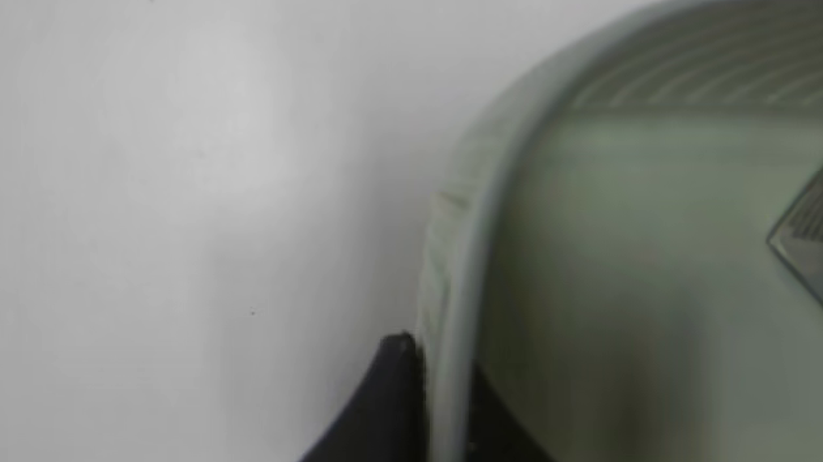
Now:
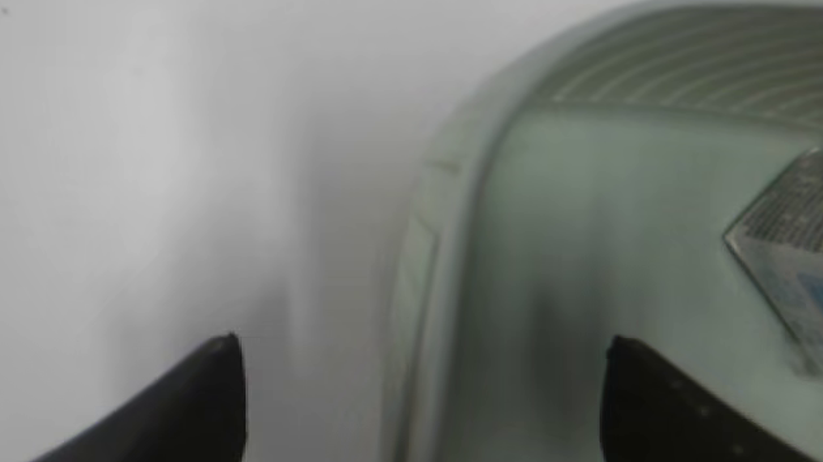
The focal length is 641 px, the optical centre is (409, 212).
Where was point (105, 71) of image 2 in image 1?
[197, 30]
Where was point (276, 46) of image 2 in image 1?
[319, 2]
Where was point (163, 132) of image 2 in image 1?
[241, 73]
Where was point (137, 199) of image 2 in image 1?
[226, 125]
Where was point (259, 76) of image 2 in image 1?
[308, 26]
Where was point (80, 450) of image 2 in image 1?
on the gripper
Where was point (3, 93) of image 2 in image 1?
[127, 50]
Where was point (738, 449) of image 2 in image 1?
on the gripper
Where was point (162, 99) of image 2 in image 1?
[239, 49]
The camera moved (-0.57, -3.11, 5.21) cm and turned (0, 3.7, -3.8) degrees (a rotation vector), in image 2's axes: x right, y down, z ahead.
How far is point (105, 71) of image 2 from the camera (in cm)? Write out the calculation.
Same point in image 1: (197, 30)
Lens distortion: small
Corrected for the turn = (197, 30) rotated by (0, -3.7, 3.8) degrees = (163, 10)
Shift in y = 10 - 71 = -61 px
Pixels from centre = 10 - 212 = -202 px
Depth = (focal length * move down - pixels from centre * move ahead) / shift = (641 * (-3.11) - (-202) * 5.21) / (-61) = (-1993.51 - (-1052.42)) / (-61) = -941.09 / (-61) = 15.4 cm
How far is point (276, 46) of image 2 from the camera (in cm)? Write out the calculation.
Same point in image 1: (319, 2)
Lens distortion: small
Corrected for the turn = (319, 2) rotated by (0, -3.7, 3.8) degrees = (291, -7)
Shift in y = -7 - 46 = -53 px
Pixels from centre = -7 - 212 = -219 px
Depth = (focal length * move down - pixels from centre * move ahead) / shift = (641 * (-3.11) - (-219) * 5.21) / (-53) = (-1993.51 - (-1140.99)) / (-53) = -852.52 / (-53) = 16.1 cm
